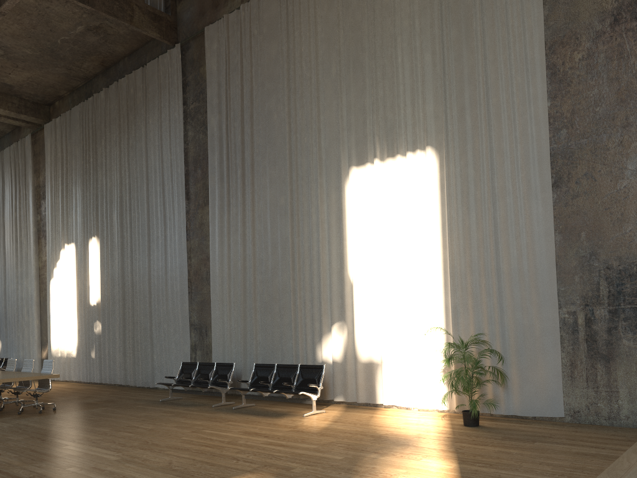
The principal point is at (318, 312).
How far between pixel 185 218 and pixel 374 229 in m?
5.66

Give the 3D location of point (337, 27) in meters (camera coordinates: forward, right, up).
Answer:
(10.35, 0.36, 5.41)

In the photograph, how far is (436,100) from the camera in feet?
29.7

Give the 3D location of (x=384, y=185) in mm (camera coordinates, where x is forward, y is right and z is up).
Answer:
(9747, 1170, 2278)

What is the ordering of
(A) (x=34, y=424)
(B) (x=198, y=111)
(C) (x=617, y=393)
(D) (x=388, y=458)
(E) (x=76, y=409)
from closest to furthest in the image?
(D) (x=388, y=458)
(C) (x=617, y=393)
(A) (x=34, y=424)
(E) (x=76, y=409)
(B) (x=198, y=111)

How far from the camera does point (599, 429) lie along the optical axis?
7.32 m

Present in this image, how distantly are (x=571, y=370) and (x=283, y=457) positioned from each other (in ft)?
14.4

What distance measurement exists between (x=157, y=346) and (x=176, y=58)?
7.30 m

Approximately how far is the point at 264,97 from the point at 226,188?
7.04ft

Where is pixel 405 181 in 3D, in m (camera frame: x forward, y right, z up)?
(9.48, 1.52, 2.28)

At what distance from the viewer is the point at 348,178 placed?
10.3 m

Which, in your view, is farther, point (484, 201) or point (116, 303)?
point (116, 303)

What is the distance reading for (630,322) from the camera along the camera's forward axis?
24.1 ft

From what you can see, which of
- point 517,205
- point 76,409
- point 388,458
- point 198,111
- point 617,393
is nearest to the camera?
point 388,458

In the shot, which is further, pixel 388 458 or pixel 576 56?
pixel 576 56

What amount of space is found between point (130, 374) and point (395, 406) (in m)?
8.43

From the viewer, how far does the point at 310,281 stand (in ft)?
35.6

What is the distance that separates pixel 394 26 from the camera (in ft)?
31.3

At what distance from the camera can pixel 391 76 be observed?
31.5ft

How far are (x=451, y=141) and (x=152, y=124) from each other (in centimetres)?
881

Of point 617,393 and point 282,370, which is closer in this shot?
point 617,393

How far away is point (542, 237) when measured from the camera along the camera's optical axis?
26.1ft

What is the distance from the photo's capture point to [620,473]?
15.1 feet
